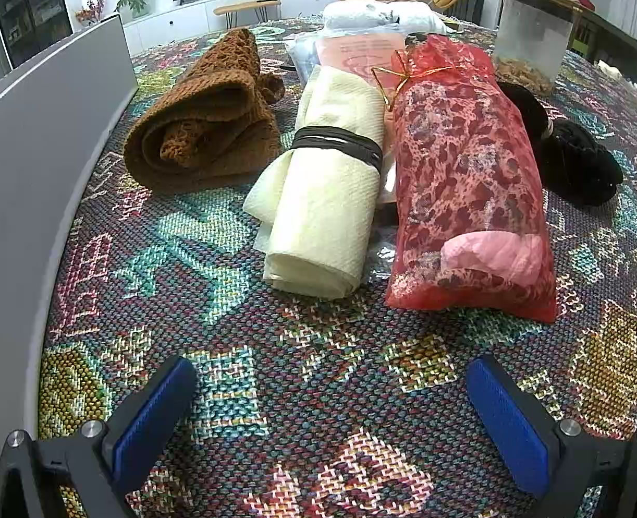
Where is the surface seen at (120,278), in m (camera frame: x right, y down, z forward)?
(-0.097, 0.009, 0.136)

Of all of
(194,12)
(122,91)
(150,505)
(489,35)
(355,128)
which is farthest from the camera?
(194,12)

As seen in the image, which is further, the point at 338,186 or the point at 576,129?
the point at 576,129

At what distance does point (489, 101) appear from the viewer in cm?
10.7

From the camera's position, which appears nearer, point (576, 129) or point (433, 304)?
point (433, 304)

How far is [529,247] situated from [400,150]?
0.061 metres

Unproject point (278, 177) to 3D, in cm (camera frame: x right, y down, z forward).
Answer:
(-1.6, -3.1, 12.1)

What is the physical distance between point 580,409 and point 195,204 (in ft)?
0.693

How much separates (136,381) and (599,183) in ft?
0.871

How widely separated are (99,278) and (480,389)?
17.5 centimetres

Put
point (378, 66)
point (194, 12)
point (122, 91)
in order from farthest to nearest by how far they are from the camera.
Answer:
point (194, 12), point (122, 91), point (378, 66)

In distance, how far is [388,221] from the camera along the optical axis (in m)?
0.148

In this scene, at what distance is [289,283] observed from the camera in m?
0.118

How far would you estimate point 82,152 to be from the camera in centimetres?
17.9

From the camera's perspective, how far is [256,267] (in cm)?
13.7

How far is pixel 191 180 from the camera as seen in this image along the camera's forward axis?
16.4cm

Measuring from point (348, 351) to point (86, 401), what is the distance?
0.113m

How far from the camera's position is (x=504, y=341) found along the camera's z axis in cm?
11.1

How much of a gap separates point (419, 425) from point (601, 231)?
170mm

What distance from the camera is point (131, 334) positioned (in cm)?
11.9

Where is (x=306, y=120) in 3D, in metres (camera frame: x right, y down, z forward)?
(-0.005, -0.061, 0.133)

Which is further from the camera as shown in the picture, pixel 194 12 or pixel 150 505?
pixel 194 12

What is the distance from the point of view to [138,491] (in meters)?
0.079
